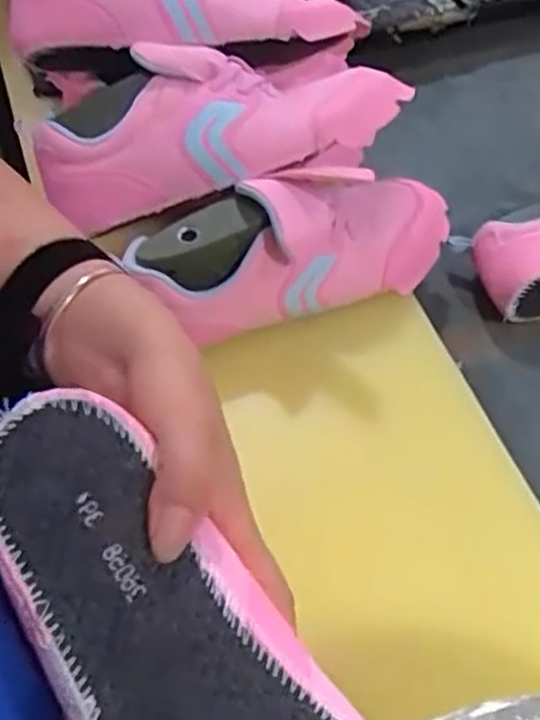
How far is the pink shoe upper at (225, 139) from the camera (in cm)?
52.8
